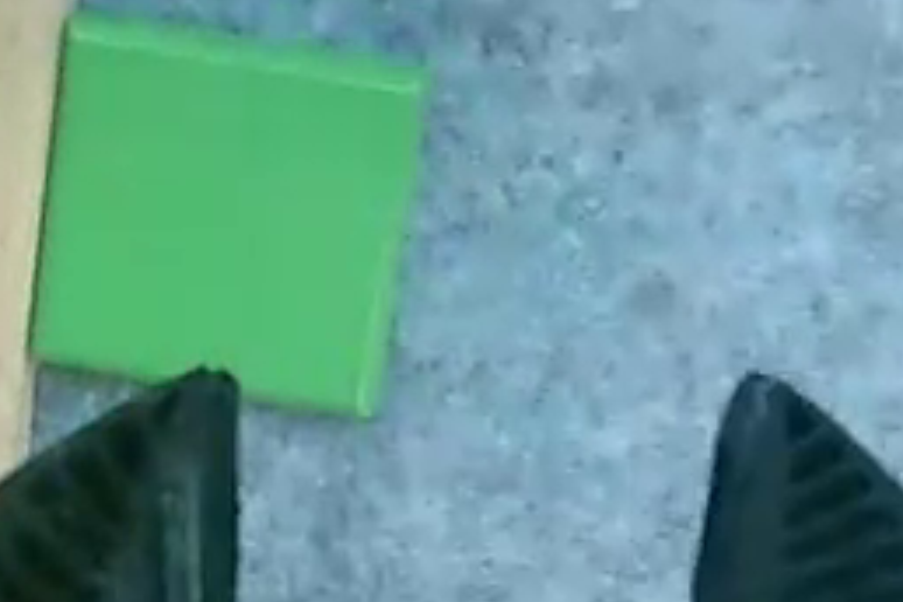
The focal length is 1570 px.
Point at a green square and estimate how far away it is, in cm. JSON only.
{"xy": [232, 176], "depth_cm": 15.0}
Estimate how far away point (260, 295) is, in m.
0.15
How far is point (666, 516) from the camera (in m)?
0.17
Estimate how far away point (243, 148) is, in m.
0.15
